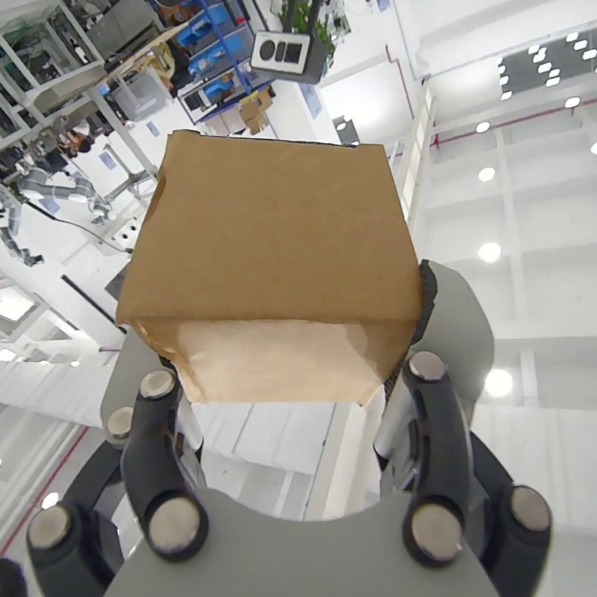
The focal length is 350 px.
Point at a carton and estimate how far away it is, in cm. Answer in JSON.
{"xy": [268, 248], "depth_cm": 9.9}
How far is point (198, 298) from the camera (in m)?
0.089
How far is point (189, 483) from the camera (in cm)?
7.2
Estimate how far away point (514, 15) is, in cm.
540.1
